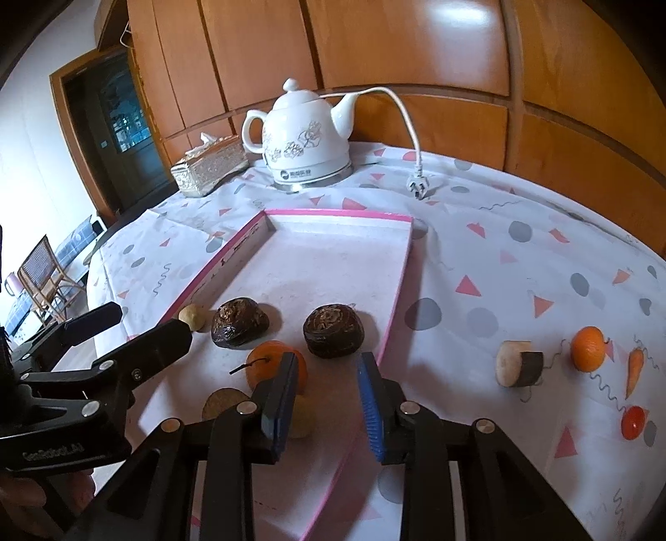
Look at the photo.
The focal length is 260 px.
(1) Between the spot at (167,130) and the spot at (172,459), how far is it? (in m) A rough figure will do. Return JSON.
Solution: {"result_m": 1.40}
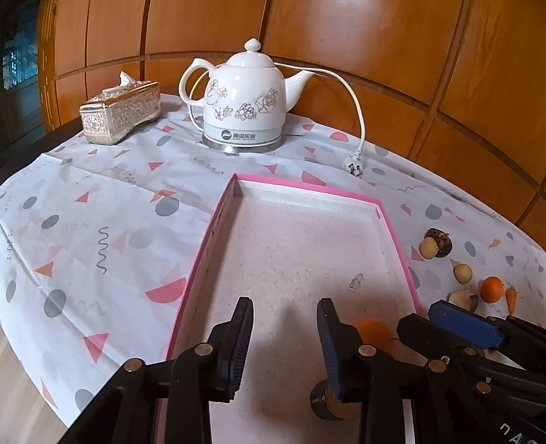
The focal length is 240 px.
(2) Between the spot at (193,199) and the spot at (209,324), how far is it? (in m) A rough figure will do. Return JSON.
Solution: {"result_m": 0.16}
